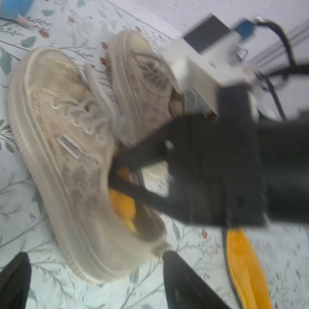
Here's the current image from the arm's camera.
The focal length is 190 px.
Input: I'd like to know how much farther point <258, 270> is than point <106, 255> from where the camera is. (Unit: mm) A rough figure will do.
Output: 245
Input: Can you tell how far point <35, 151> is from the camera (mm)? A rough figure will do.
Output: 154
Input: Is point <304, 264> nearer the camera than point <69, 182> is?
Output: no
Input: How much is the distance from point <295, 29> to point <304, 264> (mm)? A rough figure will do.
Output: 624
Input: closer one? point <153, 25> / point <295, 29>
Output: point <153, 25>
Input: In the actual world, point <69, 182> is how far from point <153, 25> (mm)? A rough figure will do.
Output: 491
